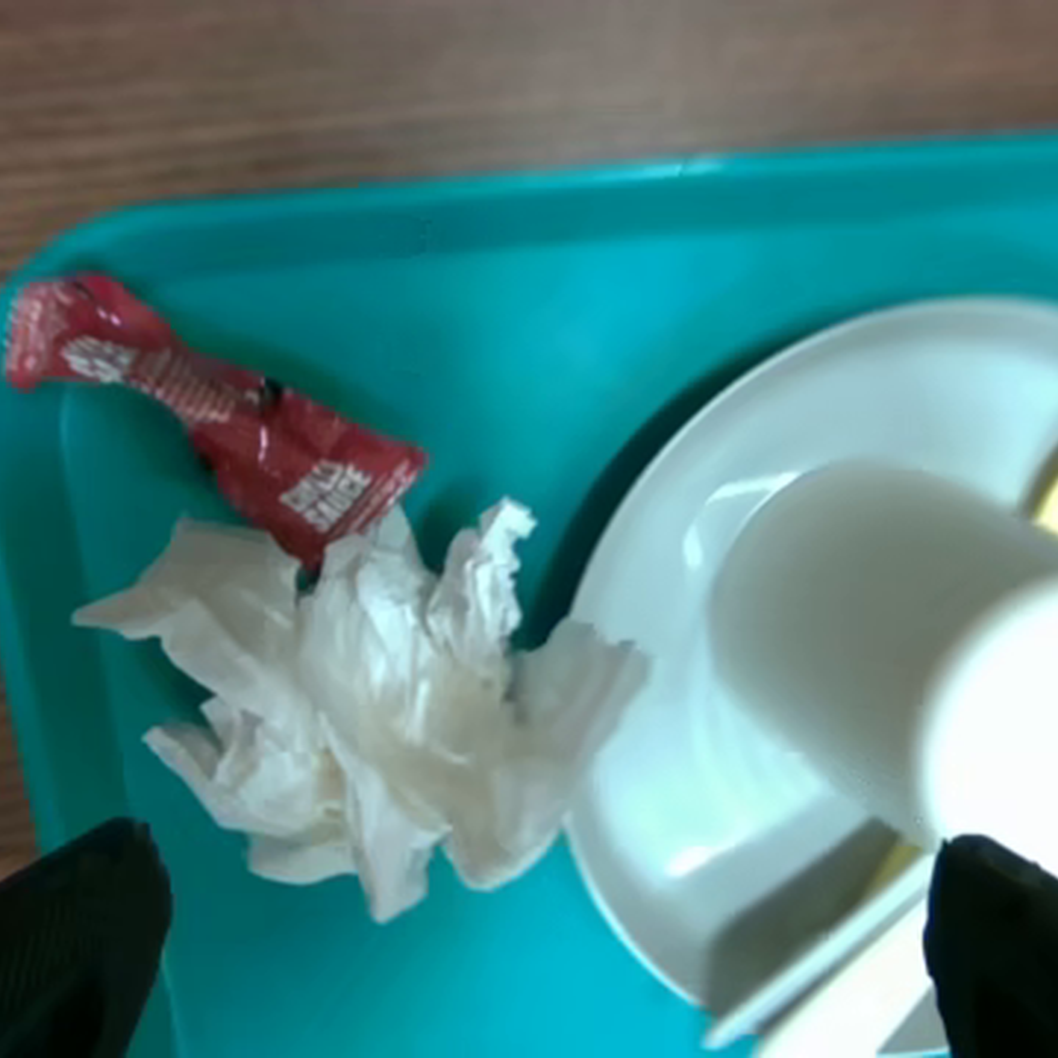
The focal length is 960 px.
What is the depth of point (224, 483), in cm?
19.7
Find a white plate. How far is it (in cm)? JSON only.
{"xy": [727, 850], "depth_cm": 23.6}
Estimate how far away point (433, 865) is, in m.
0.233
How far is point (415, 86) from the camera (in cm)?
20.2
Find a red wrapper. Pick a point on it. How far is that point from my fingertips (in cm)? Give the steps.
Where the fingertips would meet: at (540, 869), depth: about 9.5 cm
Red wrapper: at (315, 471), depth: about 19.8 cm
Forward = object depth - fingertip depth = 19.8 - 9.5 = 10.3 cm
Right of the fingertips: about -4.8 cm
Down from the fingertips: about -4.6 cm
Straight-line distance = sqrt(forward^2 + right^2 + down^2) = sqrt(10.3^2 + (-4.8)^2 + (-4.6)^2) = 12.3 cm
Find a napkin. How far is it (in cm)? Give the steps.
Position in the image: (401, 739)
Edge pixels: (257, 532), (534, 863)
Apparent span = sqrt((534 - 257)^2 + (863 - 532)^2) = 432 px
Real span: about 8.6 cm
Depth = focal length * real span / apparent span = 960 * 8.6 / 432 = 19.1 cm
